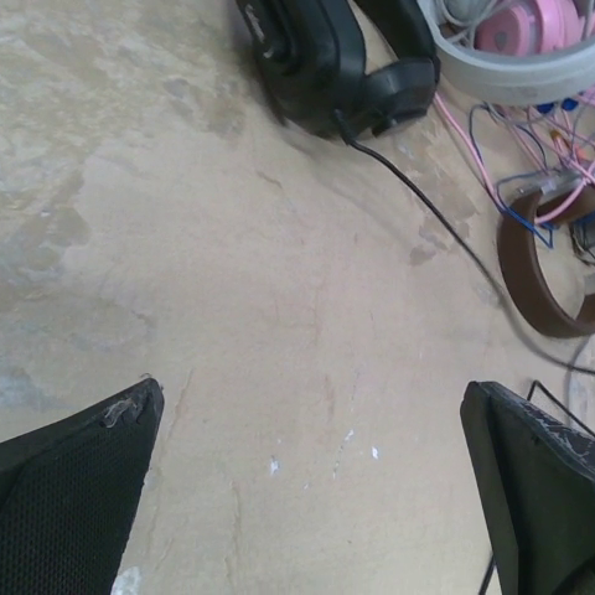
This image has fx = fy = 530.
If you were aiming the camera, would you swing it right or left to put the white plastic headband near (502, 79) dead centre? right
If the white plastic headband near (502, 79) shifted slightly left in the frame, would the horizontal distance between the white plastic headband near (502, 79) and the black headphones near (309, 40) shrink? yes
